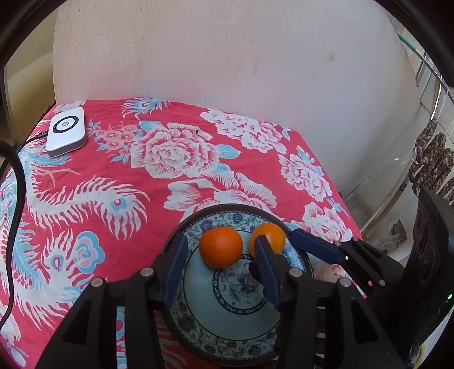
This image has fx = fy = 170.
The flowered red cloth @ <104, 205> has a depth from the camera of 13.6 centimetres.
For the orange @ <221, 243>, the width is 3.4 centimetres.
Measured from the camera, the blue-patterned plate @ <220, 314> is 11.4 centimetres away.
